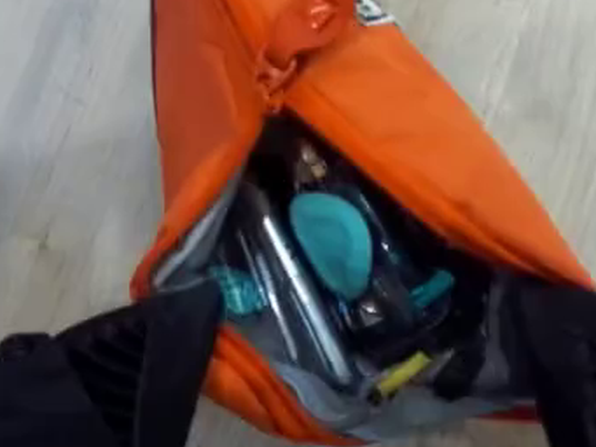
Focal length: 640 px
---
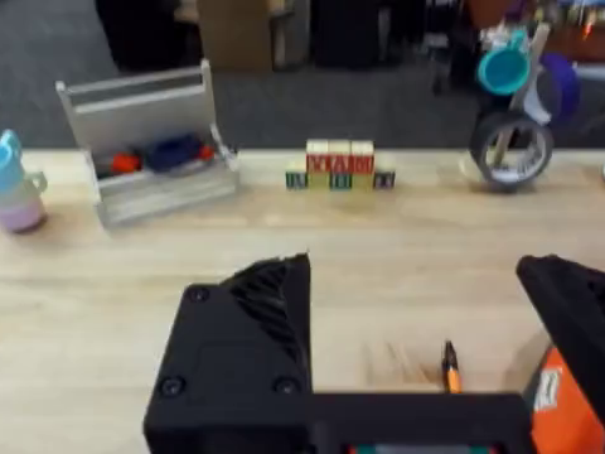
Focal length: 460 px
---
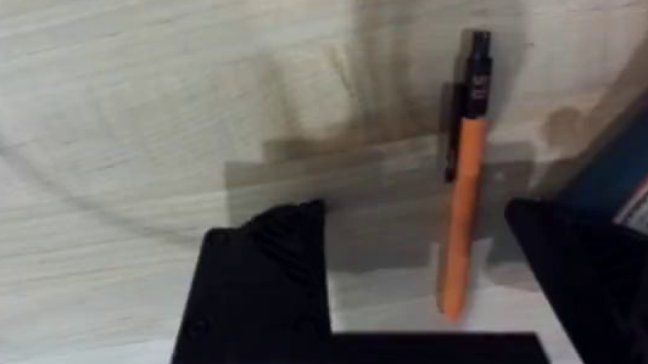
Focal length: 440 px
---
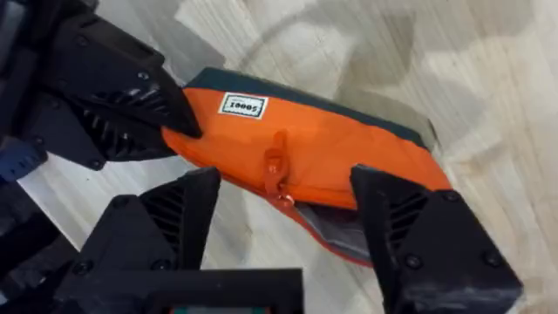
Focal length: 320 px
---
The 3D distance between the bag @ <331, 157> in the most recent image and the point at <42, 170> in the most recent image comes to 35.3 cm.
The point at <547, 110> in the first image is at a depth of 26.1 cm.
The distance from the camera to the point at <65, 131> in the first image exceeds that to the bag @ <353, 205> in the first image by 7.2 cm.
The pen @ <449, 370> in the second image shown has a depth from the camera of 41.4 cm.
